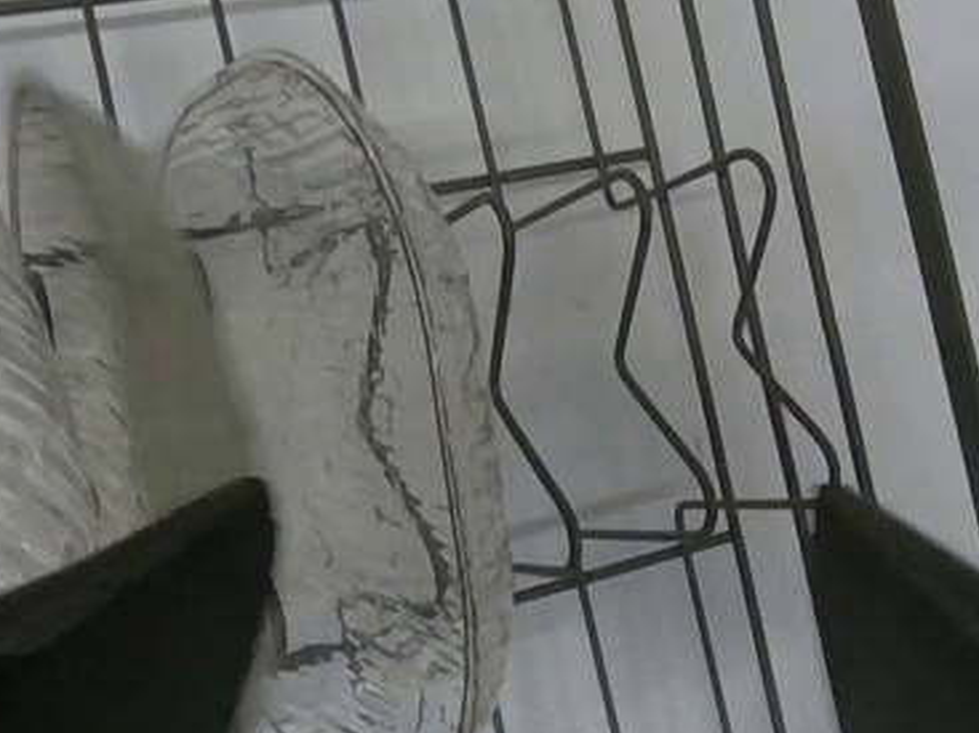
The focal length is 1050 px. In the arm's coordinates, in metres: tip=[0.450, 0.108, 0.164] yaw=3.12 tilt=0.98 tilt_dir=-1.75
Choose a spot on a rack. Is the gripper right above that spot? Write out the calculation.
Rack: at (729, 502)
Going straight down, the gripper lands at: (518, 503)
Gap right in the picture ≈ 0.084 m
Gap up in the picture ≈ -0.004 m
Picture right, in the arm's axes = (cos(yaw), sin(yaw)) = (cos(3.12), sin(3.12)) = (-1.000, 0.022)
Picture up, in the arm's axes = (-sin(yaw), cos(yaw)) = (-0.022, -1.000)
Move = gap right · picture right + gap up · picture up = 0.084 · (-1.000, 0.022) + (-0.004) · (-0.022, -1.000) = (-0.084, 0.006) m
Goal = tip + move = (0.450, 0.108) + (-0.084, 0.006) = (0.366, 0.114) m
Length of the move = √((-0.084)² + 0.006²) = 0.084 m
Lined up (within 0.02 m)? 0.084 ≥ 0.02, so no
